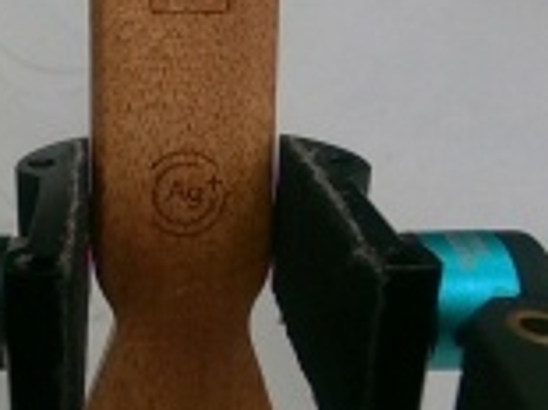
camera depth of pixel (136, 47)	9.4 centimeters
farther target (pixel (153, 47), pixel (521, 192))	pixel (521, 192)
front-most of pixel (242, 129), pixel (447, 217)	pixel (242, 129)
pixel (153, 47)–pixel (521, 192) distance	17.4 centimeters
